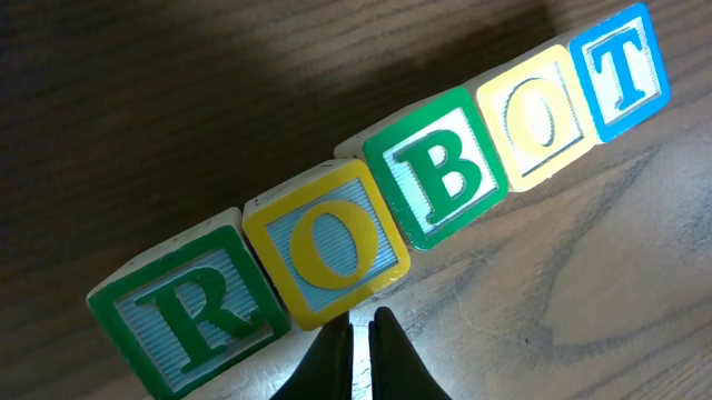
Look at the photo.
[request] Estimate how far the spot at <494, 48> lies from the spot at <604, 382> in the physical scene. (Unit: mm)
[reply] 142 millimetres
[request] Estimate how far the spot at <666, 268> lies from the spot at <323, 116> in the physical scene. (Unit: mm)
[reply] 160 millimetres
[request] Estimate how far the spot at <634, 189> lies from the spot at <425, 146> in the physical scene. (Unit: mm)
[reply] 114 millimetres
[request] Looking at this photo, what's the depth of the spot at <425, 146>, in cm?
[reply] 8.3 centimetres
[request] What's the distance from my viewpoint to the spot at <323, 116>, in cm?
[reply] 10.6 centimetres
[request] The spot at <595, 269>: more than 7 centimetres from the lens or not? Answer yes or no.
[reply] Yes
